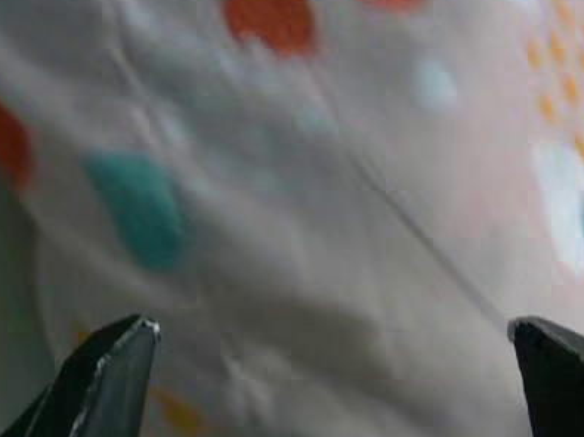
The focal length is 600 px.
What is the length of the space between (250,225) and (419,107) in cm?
4.5

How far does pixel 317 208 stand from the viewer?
125 millimetres

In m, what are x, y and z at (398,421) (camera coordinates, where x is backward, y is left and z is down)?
(-0.131, -0.024, 0.046)

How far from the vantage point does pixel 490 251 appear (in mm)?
143

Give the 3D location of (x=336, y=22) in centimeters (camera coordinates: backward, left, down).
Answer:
(-12.6, -0.9, -4.0)

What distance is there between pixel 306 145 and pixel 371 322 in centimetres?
4.0

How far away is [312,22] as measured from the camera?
0.125 meters

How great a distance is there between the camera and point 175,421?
0.141 m

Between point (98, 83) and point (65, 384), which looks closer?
point (65, 384)

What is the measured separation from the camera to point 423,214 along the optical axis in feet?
0.427

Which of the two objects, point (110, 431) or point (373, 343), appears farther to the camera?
point (373, 343)

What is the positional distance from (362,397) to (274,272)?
0.118 feet

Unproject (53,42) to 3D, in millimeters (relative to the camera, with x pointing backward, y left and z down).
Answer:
(-125, 49, -36)

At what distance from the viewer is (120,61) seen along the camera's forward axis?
121mm

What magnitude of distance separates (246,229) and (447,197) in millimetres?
47

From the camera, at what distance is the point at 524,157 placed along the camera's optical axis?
155 millimetres

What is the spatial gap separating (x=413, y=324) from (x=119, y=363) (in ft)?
0.214

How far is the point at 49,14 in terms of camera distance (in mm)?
127

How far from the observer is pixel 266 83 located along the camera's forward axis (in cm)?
12.4

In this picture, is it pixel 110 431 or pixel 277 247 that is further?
pixel 277 247
